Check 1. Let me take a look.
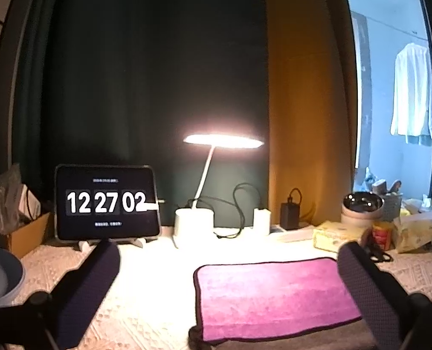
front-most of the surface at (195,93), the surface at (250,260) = surface at (250,260)
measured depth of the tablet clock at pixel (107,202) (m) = 0.573
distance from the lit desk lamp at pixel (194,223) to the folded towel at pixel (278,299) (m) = 0.294
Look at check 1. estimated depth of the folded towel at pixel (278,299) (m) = 0.377
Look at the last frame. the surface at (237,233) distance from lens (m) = 0.673
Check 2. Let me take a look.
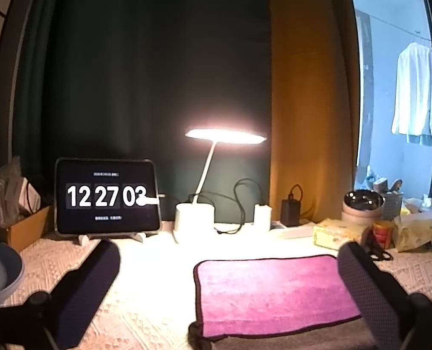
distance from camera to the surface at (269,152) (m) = 0.694
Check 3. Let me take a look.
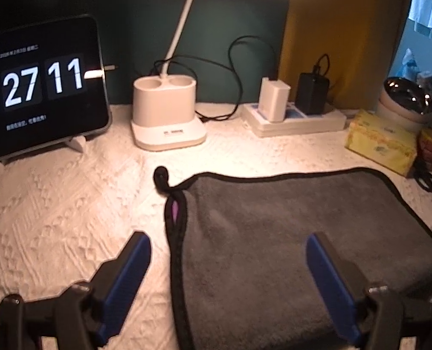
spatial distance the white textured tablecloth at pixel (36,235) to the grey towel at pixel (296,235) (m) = 0.257
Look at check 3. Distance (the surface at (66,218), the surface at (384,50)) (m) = 0.602
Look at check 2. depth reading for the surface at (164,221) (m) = 0.701
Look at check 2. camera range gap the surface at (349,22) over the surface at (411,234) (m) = 0.092
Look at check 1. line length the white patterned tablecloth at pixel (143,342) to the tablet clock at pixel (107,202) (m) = 0.373
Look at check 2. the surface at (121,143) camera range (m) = 0.633
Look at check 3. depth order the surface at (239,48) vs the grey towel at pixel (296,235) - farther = surface at (239,48)
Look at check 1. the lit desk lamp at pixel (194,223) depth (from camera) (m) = 0.616
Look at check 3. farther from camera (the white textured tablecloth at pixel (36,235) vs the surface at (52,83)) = surface at (52,83)
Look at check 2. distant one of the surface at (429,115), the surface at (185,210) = surface at (429,115)
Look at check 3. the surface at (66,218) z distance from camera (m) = 0.235
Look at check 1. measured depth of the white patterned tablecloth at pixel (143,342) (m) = 0.269
